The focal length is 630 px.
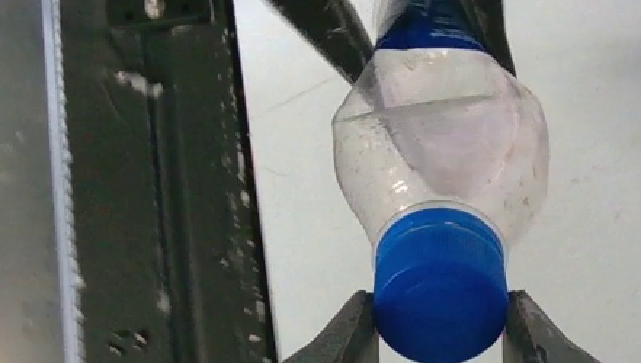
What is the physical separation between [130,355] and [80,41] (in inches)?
8.87

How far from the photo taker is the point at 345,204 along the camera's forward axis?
1.428 feet

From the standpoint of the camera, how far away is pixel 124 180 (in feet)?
1.509

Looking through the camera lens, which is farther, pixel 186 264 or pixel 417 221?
pixel 186 264

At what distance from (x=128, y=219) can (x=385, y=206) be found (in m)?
0.326

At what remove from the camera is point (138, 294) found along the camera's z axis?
1.439ft

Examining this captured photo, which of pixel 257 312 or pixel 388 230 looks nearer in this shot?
pixel 388 230

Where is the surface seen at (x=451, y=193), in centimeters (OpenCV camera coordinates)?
(3.3, 0.3, 15.6)

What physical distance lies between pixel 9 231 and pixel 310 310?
209mm

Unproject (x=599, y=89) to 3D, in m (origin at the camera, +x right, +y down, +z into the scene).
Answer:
(0.199, -0.067, 0.425)

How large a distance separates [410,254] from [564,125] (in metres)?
0.334

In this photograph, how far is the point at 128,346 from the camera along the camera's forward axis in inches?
16.96

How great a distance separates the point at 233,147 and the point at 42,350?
0.180m

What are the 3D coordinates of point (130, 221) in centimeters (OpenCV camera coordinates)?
(-12.4, 2.8, 45.2)

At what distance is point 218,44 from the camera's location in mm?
476

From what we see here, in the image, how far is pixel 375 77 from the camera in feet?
0.612

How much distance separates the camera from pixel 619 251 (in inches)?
15.55

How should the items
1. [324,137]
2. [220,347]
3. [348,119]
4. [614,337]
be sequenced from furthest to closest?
[324,137]
[220,347]
[614,337]
[348,119]

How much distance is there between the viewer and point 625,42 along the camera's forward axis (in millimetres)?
430

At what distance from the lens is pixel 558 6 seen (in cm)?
44.5

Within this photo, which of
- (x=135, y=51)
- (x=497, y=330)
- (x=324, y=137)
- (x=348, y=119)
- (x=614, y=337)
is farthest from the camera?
(x=135, y=51)

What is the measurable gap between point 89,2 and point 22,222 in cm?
16.4
